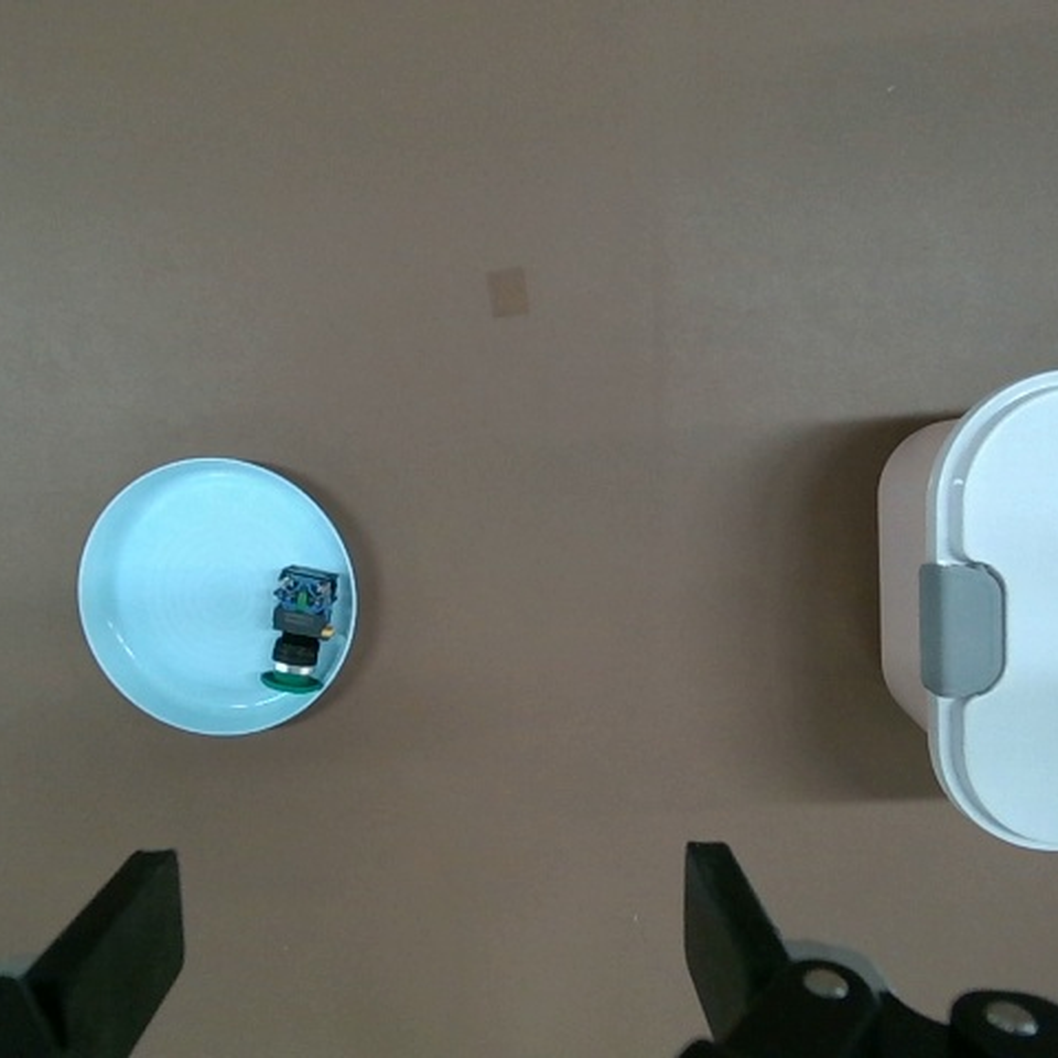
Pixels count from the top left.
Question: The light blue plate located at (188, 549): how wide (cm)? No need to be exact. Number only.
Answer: 18

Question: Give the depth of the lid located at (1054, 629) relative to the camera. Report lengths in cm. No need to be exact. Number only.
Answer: 40

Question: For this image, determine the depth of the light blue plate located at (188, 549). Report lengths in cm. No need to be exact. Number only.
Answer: 57

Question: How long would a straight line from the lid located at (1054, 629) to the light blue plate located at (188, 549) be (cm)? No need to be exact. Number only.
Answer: 50

